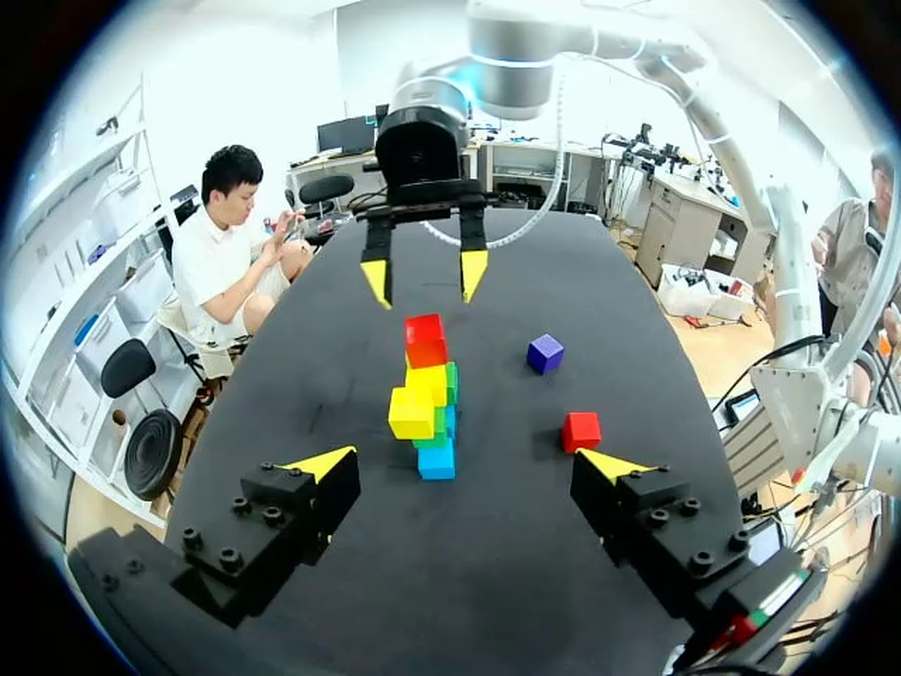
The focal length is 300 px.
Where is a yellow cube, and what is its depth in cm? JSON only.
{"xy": [411, 411], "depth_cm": 21.3}
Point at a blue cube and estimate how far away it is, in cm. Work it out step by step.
Location: (437, 461)
Endpoints: (418, 460), (454, 460)
Apparent size = 454 - 418 = 36 px
True size ~ 3.1 cm
Distance = focal length * true size / apparent size = 300 * 3.1 / 36 = 25.8 cm
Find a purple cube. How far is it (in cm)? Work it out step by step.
Location: (545, 352)
Endpoints: (532, 366), (557, 341)
Apparent size = sqrt((557 - 532)**2 + (366 - 341)**2) = 35 px
True size ~ 4.2 cm
Distance = focal length * true size / apparent size = 300 * 4.2 / 35 = 36.0 cm
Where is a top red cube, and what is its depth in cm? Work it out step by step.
Location: (427, 348)
Endpoints: (421, 317), (429, 367)
Apparent size = sqrt((429 - 421)**2 + (367 - 317)**2) = 51 px
True size ~ 4.1 cm
Distance = focal length * true size / apparent size = 300 * 4.1 / 51 = 24.1 cm
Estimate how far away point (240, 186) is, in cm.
62.0
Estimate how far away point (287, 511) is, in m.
0.058
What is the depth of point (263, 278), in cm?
95.9
